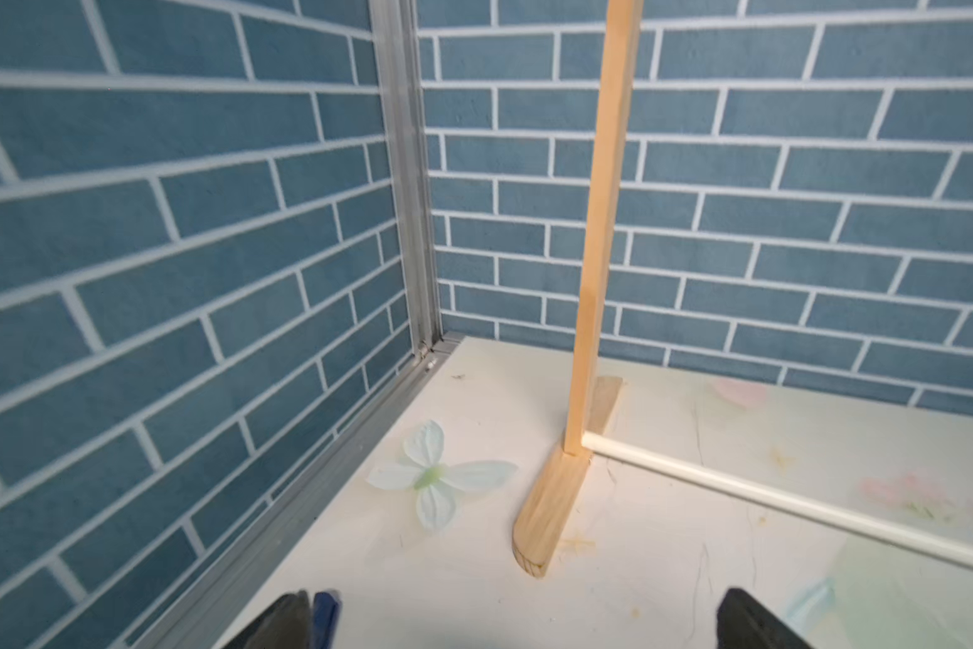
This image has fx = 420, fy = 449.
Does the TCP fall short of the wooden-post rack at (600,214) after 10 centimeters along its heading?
yes
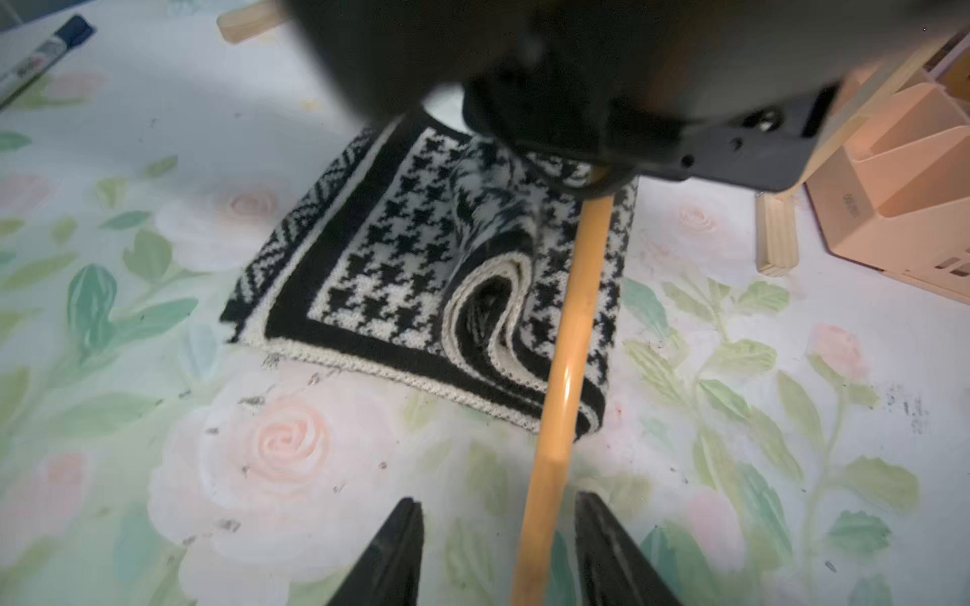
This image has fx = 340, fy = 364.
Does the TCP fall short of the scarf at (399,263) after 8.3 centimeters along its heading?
yes
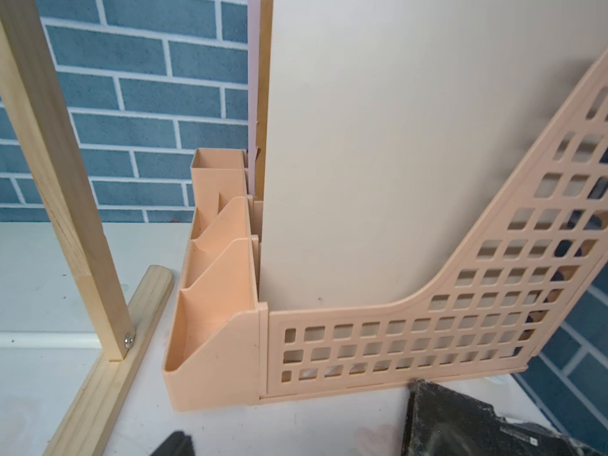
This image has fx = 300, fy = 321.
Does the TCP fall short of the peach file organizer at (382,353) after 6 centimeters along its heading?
yes
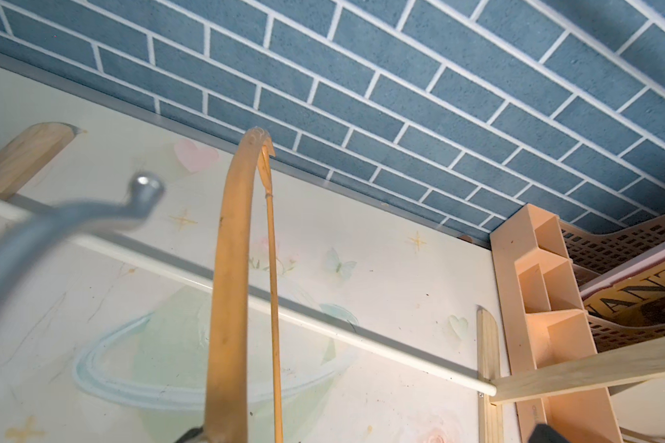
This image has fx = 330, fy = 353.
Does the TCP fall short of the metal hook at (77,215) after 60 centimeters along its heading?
no
